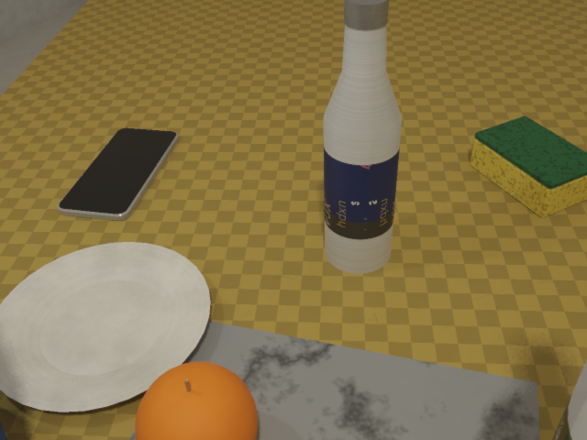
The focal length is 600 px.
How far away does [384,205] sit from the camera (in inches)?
19.22

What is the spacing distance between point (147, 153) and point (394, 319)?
34.8 centimetres

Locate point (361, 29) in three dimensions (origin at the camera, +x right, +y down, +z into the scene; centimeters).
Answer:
(4.6, -12.8, 40.5)

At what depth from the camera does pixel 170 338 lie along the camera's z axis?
0.469 m

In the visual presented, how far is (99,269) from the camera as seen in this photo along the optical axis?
1.748ft

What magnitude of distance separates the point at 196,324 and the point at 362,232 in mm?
153

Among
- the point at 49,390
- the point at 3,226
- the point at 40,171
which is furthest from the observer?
the point at 40,171

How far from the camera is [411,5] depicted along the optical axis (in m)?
1.012

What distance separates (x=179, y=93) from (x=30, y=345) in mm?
427

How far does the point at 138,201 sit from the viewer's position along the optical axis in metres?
0.620

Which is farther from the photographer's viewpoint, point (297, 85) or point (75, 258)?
point (297, 85)

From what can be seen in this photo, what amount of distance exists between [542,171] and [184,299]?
1.141ft

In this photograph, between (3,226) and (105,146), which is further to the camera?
(105,146)

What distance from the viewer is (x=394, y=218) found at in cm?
58.5

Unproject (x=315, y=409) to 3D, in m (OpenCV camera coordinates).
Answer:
(0.016, 0.134, 0.426)

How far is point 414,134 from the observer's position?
2.302 ft

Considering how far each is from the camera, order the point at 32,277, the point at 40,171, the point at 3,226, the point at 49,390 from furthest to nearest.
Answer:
1. the point at 40,171
2. the point at 3,226
3. the point at 32,277
4. the point at 49,390

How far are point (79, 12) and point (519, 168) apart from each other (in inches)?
32.23

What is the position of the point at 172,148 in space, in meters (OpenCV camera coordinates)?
(-0.139, -0.083, 0.695)

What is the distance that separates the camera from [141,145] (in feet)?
2.271

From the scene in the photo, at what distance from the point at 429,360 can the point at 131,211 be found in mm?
326

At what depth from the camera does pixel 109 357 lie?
465mm

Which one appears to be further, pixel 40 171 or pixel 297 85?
pixel 297 85
